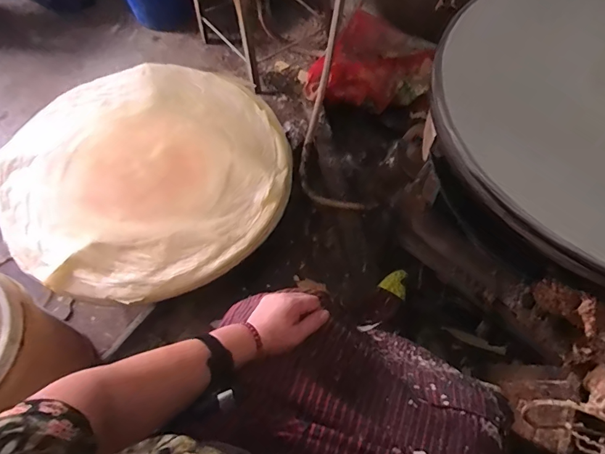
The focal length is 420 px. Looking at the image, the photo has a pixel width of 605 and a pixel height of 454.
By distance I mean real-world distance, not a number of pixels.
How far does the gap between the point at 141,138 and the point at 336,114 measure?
0.651 metres

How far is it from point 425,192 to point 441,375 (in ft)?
1.449

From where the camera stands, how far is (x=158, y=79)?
1295 mm

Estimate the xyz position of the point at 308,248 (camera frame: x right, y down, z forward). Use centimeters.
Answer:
(2.1, 7.2, 137.6)

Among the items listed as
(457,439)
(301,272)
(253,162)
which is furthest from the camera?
(301,272)

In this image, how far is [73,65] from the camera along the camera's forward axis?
5.735 ft

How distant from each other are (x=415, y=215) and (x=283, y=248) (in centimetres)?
47.1

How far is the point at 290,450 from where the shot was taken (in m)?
0.534

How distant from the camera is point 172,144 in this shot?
1.184 m

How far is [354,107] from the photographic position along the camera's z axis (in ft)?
4.901

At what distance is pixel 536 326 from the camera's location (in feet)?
2.749

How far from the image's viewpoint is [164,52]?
5.795ft

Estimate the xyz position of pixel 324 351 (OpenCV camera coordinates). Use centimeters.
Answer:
(3.8, 20.4, 68.4)

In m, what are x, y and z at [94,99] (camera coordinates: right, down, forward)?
(-0.591, -0.366, 1.267)

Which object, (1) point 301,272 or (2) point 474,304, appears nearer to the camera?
(2) point 474,304

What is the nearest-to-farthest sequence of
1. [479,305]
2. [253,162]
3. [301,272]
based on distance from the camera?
[479,305] → [253,162] → [301,272]

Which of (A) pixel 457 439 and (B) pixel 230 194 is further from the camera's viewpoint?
(B) pixel 230 194

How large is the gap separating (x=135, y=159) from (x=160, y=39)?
86.0cm

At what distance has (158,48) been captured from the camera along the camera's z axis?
1776mm

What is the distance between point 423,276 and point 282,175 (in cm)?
51.8

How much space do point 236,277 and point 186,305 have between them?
160 millimetres

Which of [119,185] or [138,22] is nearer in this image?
[119,185]

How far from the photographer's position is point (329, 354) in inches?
26.86
